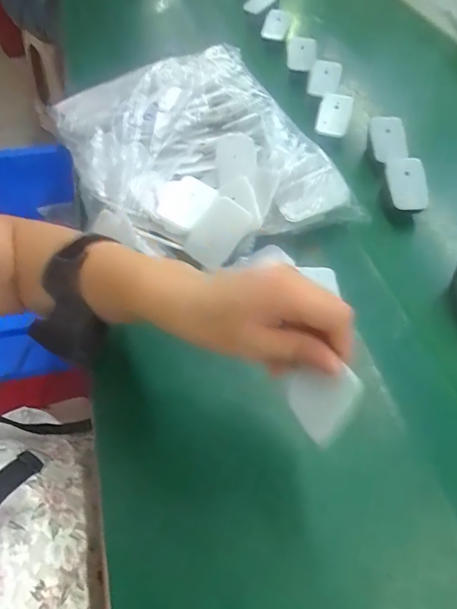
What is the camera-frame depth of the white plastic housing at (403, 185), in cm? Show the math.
Edge pixels: (406, 157), (406, 211)
True size across the view ≈ 6.3 cm
Size in pixels = 211 - 157 = 54 px
Focal length ≈ 440 px
Distance from the camera = focal length * true size / size in pixels = 440 * 6.3 / 54 = 51.3 cm
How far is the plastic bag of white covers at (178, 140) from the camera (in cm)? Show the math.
Edge pixels: (86, 226), (322, 150)
True size across the view ≈ 27.9 cm
Size in pixels = sqrt((322 - 86)^2 + (226 - 150)^2) = 248 px
Distance from the camera = focal length * true size / size in pixels = 440 * 27.9 / 248 = 49.5 cm
